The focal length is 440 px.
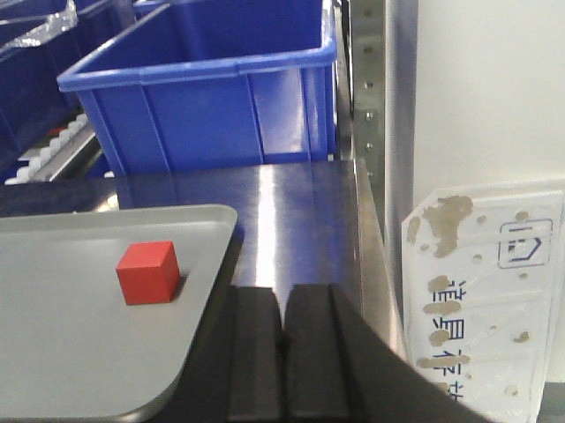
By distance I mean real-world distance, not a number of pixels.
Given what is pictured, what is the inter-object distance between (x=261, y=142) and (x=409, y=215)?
1.250ft

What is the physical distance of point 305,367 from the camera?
0.081 meters

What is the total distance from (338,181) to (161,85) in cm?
24.8

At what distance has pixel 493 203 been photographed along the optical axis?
2.702 ft

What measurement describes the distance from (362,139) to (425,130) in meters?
0.142

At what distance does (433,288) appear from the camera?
89.9 centimetres

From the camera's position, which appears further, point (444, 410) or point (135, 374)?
point (135, 374)

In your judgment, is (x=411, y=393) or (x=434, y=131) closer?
(x=411, y=393)

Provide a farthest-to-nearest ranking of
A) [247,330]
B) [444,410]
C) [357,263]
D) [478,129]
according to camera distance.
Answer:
1. [478,129]
2. [357,263]
3. [247,330]
4. [444,410]

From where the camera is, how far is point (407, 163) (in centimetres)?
82.0

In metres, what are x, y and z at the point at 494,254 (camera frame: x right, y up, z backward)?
(0.410, -0.114, -0.867)

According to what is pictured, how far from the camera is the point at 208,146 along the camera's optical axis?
596 mm

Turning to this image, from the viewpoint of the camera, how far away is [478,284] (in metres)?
0.894

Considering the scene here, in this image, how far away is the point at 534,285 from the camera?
89.8 centimetres

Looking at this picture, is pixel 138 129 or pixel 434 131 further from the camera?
pixel 434 131

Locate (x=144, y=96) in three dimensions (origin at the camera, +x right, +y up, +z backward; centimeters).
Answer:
(-17.6, 12.6, -55.6)

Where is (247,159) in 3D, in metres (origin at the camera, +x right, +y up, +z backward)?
(-0.050, 0.051, -0.602)

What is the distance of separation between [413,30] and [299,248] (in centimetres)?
48.1

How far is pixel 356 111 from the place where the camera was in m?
0.682

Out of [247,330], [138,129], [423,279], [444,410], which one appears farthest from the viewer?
[423,279]

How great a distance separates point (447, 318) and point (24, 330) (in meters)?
0.813

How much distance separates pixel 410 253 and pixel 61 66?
783 millimetres

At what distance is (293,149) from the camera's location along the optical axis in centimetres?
58.9
